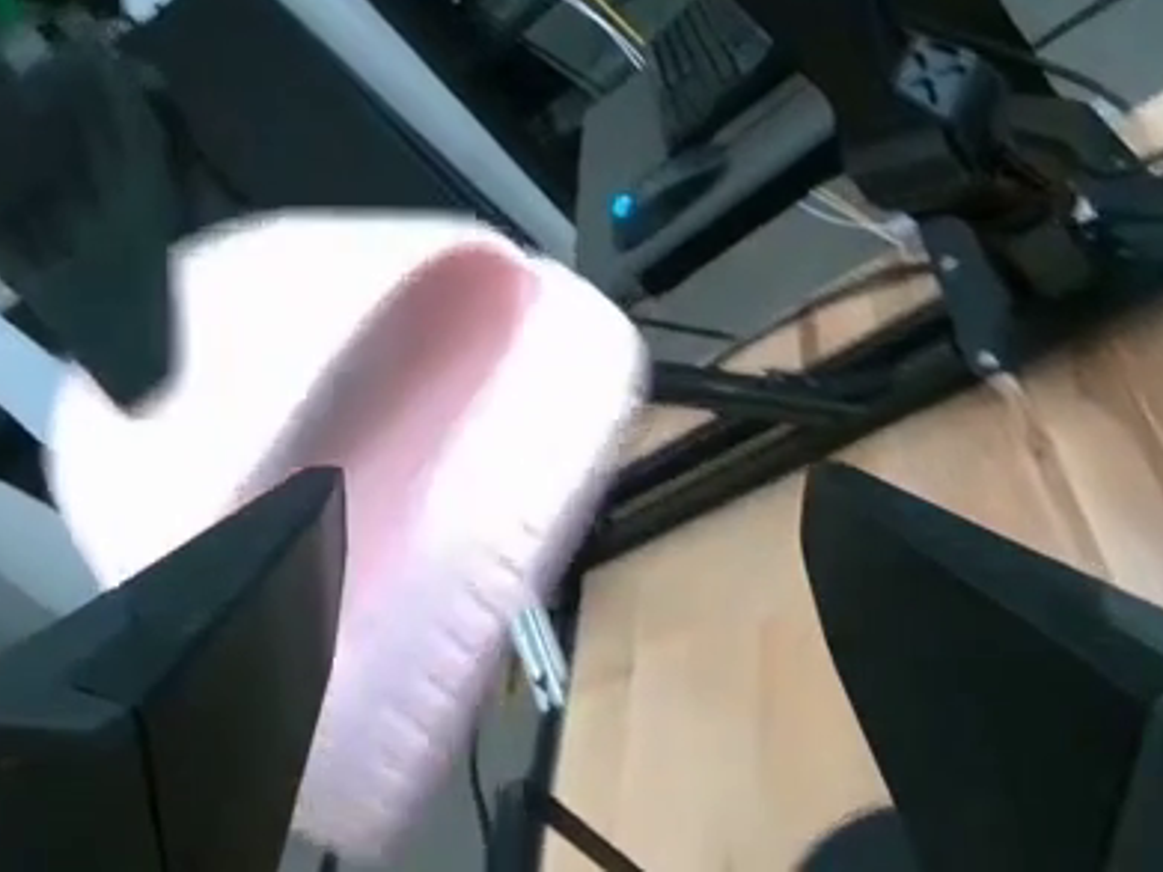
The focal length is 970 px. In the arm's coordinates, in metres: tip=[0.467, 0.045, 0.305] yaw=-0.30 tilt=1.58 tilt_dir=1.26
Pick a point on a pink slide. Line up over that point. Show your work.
Pink slide: pixel (417, 427)
Where the gripper would land: below the picture
Error right in the picture ≈ -0.026 m
Error up in the picture ≈ 0.047 m
Picture right, in the arm's axes = (cos(yaw), sin(yaw)) = (cos(-0.30), sin(-0.30)) = (0.955, -0.296)
Picture up, in the arm's axes = (-sin(yaw), cos(yaw)) = (0.296, 0.955)
Move = error right × picture right + error up × picture up = -0.026 × (0.955, -0.296) + 0.047 × (0.296, 0.955) = (-0.011, 0.053) m
Target = tip + move = (0.467, 0.045) + (-0.011, 0.053) = (0.456, 0.098) m
Length of the move = √((-0.011)² + 0.053²) = 0.054 m
Already lined up (within 0.02 m)? 0.054 ≥ 0.02, so no
